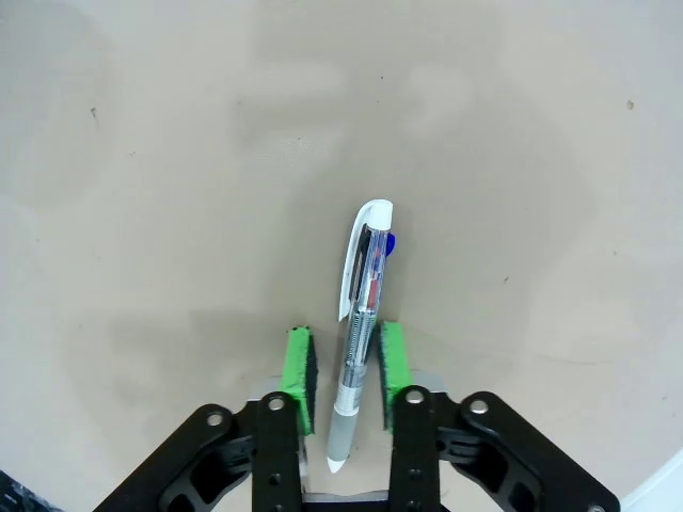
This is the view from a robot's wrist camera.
Input: Which is closer to where the photo was taken from, point column 428, row 305 or point column 470, row 408? Tell me briefly.
Output: Point column 470, row 408 is closer to the camera.
Input: Is point column 217, row 275 less than 8 centimeters out from the lens?
Output: no
Input: how far away is point column 585, row 401 from point column 428, row 305
Give it in cm. Tell me briefly.
Output: Approximately 12.1 centimeters.
Input: How far into the scene is point column 585, row 401, counting from the camera? Give it in cm. Tell me briefly.
Output: Looks like 17.4 centimeters.
Input: What's the distance to point column 54, row 293 from the camera position? Give it in cm. Tell me briefly.
Output: 14.2 centimeters or so.
Input: please estimate depth for point column 419, row 258
Give it in cm. Tell me briefly.
Output: Point column 419, row 258 sits about 13.5 centimeters away.
Input: Give me the range from the camera to point column 180, row 334. Give it in cm. Tell me briefly.
Output: 15.0 centimeters.
